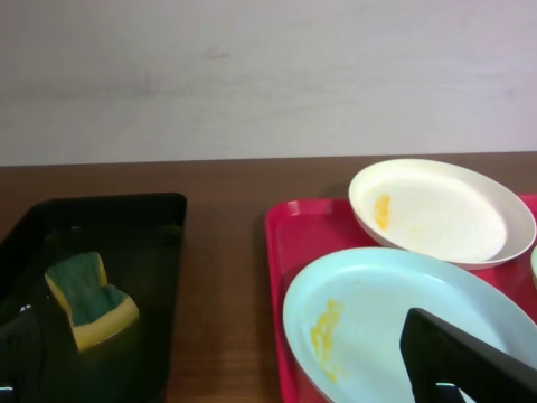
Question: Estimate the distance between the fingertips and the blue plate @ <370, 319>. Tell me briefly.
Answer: Around 25.5 cm, I'd say.

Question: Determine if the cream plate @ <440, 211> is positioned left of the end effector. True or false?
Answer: False

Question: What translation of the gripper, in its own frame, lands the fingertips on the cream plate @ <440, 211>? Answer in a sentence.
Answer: Shift 25.4 cm right, 12.5 cm down and 31.0 cm forward.

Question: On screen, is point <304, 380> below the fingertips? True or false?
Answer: True.

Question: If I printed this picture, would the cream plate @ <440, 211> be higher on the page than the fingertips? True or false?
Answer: True.

